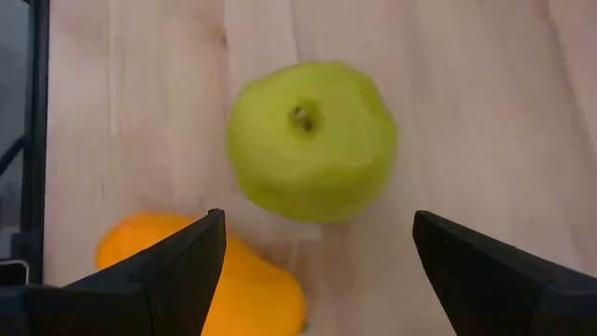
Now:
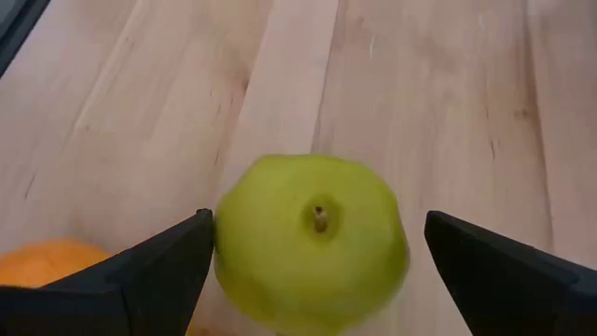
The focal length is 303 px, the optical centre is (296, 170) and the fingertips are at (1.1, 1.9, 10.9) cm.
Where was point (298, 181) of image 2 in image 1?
[282, 94]
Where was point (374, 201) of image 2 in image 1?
[349, 89]
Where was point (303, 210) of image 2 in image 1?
[288, 114]
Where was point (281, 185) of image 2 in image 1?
[269, 102]
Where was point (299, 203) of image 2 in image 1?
[284, 110]
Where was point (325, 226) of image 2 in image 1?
[309, 123]
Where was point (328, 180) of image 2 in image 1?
[308, 83]
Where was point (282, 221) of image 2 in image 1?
[273, 128]
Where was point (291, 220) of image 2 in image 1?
[280, 125]
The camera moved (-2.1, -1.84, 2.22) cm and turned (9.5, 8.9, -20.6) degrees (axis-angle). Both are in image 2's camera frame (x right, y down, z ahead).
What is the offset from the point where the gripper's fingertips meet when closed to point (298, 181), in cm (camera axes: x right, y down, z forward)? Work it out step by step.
Match in image 1: (282, 94)
Lens distortion: small
With the camera's turn undone = (282, 94) rotated by (-9.5, -8.9, 20.6) degrees = (255, 136)
Parallax in y = 136 - 181 = -45 px
Pixels from centre = 136 - 170 = -34 px
Depth = (focal length · move down - pixels from centre · move ahead) / parallax = (303 · (-1.84) - (-34) · 2.22) / (-45) = (-557.52 - (-75.48)) / (-45) = -482.04 / (-45) = 10.7 cm
Right of the camera = (x - centre x) · depth / focal length = (298 - 296) · 10.7 / 303 = 0.1 cm
Down from the camera = (y - centre y) · depth / focal length = (181 - 170) · 10.7 / 303 = 0.4 cm
From the fingertips = (right, down, depth) - fingertips = (0.1, 0.4, 10.7) - (1.1, 1.9, 10.9) = (-1.0, -1.5, -0.2) cm
If I closed now, would that point be between the fingertips? maybe
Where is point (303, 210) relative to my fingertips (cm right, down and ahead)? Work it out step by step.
Match in image 1: (288, 114)
Lens distortion: small
With the camera's turn undone = (288, 114) rotated by (-9.5, -8.9, 20.6) degrees = (253, 156)
Parallax in y = 156 - 210 = -54 px
Pixels from centre = 156 - 170 = -14 px
Depth = (focal length · move down - pixels from centre · move ahead) / parallax = (303 · (-1.84) - (-14) · 2.22) / (-54) = (-557.52 - (-31.08)) / (-54) = -526.44 / (-54) = 9.7 cm
Right of the camera = (x - centre x) · depth / focal length = (303 - 296) · 9.7 / 303 = 0.2 cm
Down from the camera = (y - centre y) · depth / focal length = (210 - 170) · 9.7 / 303 = 1.3 cm
From the fingertips = (right, down, depth) - fingertips = (0.2, 1.3, 9.7) - (1.1, 1.9, 10.9) = (-0.9, -0.6, -1.2) cm
If I closed now, would that point be between the fingertips? yes
